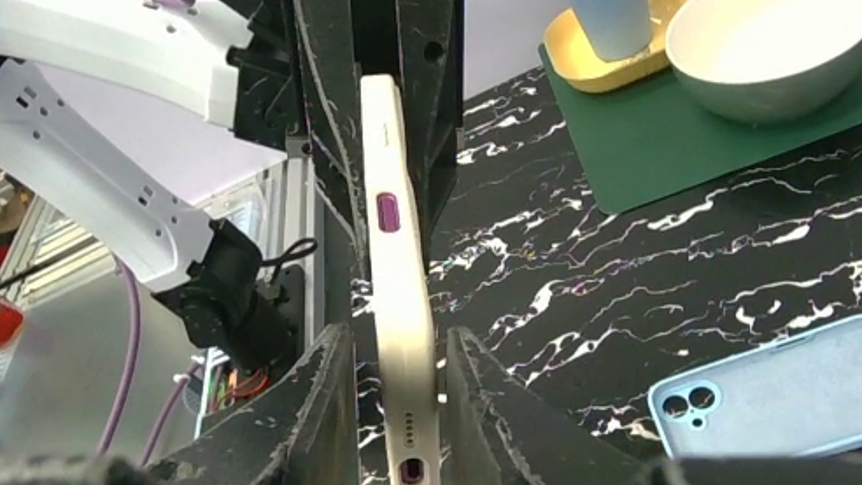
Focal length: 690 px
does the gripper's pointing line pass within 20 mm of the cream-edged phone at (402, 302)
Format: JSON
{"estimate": true}
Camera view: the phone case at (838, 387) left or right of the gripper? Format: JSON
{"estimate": "right"}
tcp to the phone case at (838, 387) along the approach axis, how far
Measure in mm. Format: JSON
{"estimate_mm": 117}
